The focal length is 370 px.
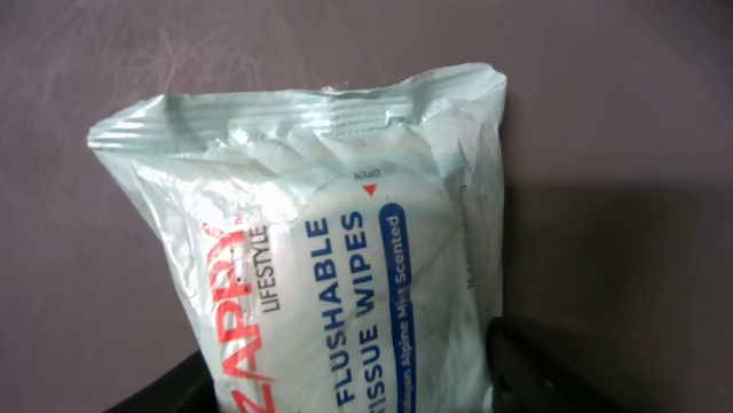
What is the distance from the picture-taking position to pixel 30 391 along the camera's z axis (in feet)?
0.320

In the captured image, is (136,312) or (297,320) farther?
(136,312)

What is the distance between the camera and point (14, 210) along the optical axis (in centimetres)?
9.6

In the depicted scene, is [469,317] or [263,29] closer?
[469,317]

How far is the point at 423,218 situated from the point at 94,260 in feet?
0.292

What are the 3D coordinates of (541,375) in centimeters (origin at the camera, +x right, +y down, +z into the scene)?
(3.0, 3.0, 6.5)

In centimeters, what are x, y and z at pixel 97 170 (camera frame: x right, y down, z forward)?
(-7.3, -1.0, 9.8)

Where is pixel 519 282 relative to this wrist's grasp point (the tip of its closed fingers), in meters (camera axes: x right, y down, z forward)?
(0.044, -0.012, 0.011)

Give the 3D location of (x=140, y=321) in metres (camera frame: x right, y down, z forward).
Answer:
(-0.062, 0.031, 0.100)

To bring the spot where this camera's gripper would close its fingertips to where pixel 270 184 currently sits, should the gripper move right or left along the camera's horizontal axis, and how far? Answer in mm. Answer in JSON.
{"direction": "left", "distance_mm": 18}

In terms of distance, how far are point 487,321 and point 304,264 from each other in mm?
51

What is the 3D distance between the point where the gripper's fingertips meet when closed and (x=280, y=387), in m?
0.034

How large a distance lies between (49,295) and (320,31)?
0.101 m

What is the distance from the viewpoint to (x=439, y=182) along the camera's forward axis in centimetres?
7.9

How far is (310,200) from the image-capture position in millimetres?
68

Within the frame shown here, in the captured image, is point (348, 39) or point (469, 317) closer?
point (469, 317)

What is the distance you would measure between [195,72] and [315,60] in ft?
0.109

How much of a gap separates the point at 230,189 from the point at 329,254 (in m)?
0.023

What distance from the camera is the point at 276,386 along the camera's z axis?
6.4 cm

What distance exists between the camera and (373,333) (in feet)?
0.228

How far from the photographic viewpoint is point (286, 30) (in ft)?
0.336

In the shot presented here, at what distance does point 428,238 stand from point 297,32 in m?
0.069

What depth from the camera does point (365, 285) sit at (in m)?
0.068

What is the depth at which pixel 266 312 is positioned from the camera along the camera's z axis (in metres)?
0.065
